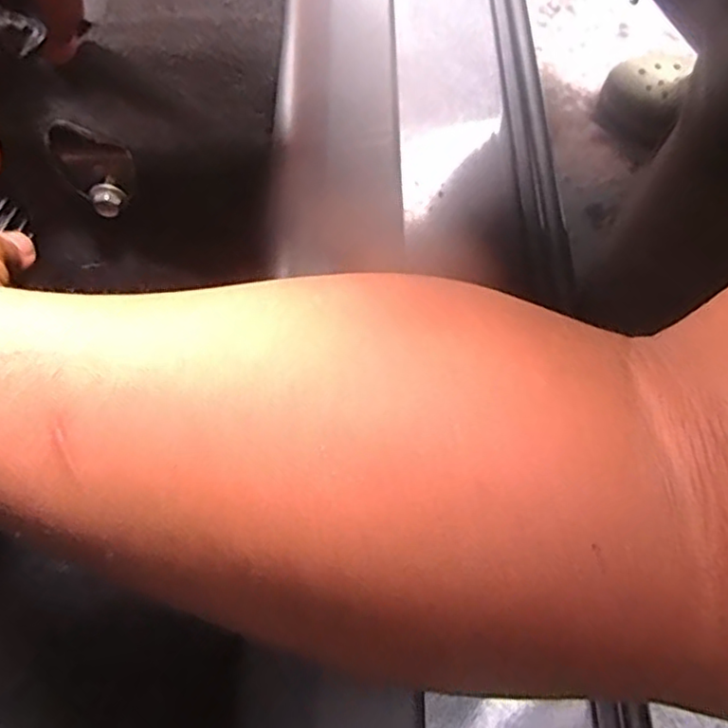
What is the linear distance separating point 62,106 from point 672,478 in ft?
0.992

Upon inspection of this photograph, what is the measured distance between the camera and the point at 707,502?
115mm

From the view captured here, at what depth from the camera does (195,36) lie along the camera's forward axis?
317 millimetres

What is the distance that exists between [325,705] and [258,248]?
0.680ft

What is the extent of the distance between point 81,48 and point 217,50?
0.229 feet

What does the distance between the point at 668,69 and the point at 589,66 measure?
97 mm

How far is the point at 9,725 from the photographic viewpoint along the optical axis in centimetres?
25.2

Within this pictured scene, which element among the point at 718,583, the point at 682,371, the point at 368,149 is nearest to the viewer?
the point at 718,583

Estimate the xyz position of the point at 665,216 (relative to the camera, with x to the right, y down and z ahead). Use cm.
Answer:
(13.8, -6.8, 29.1)

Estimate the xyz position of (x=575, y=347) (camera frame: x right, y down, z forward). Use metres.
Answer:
(0.050, -0.004, 0.150)

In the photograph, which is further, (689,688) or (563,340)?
(563,340)

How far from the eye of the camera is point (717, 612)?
0.112 metres

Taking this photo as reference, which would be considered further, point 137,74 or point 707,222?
point 137,74

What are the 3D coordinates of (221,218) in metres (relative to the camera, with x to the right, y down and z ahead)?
(-0.070, -0.071, 0.312)

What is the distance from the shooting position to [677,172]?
294mm

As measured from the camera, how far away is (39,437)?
15.7 centimetres

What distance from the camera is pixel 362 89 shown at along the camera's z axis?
0.287 meters

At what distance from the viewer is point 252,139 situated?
1.005 ft

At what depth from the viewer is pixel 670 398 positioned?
0.132 meters

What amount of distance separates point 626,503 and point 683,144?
0.798 feet

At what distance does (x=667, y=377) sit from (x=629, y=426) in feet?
0.058

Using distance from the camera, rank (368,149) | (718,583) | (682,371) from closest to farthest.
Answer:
1. (718,583)
2. (682,371)
3. (368,149)

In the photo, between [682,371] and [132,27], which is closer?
[682,371]
